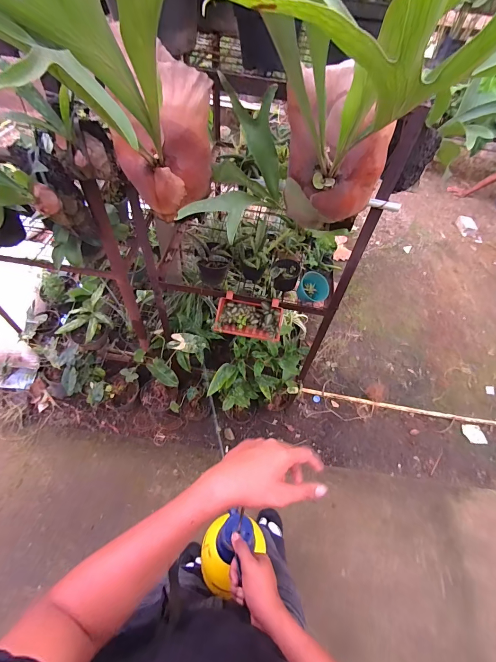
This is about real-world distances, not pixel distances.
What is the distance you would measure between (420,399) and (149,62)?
5.990ft

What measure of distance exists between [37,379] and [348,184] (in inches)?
65.67

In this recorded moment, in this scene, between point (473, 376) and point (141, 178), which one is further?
point (473, 376)

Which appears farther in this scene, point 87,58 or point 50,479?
point 50,479

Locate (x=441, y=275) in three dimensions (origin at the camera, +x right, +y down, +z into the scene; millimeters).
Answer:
(1334, -381, 2162)

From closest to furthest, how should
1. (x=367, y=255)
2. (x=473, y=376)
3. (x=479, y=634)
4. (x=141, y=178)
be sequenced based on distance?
1. (x=141, y=178)
2. (x=479, y=634)
3. (x=473, y=376)
4. (x=367, y=255)

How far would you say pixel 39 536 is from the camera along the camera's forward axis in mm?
1296

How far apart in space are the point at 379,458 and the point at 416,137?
139.0 cm

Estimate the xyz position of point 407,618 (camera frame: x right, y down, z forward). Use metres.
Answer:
(0.610, 1.101, 1.200)

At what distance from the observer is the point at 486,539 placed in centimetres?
134.2

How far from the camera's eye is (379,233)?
248.4cm

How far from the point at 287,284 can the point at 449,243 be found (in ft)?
6.49

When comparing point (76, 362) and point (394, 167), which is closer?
point (394, 167)

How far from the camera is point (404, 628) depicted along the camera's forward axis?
1.19m

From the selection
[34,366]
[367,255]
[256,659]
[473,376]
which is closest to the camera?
[256,659]

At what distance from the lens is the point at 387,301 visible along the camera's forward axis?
2.02 metres

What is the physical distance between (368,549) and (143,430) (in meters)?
1.12

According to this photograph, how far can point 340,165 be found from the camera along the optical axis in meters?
0.52

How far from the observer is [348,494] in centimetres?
139.9

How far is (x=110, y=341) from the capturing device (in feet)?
5.18

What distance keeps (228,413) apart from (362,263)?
4.546ft

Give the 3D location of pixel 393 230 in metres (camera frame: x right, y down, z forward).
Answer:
(1.158, -0.796, 2.492)

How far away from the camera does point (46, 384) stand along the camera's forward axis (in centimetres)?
156.9
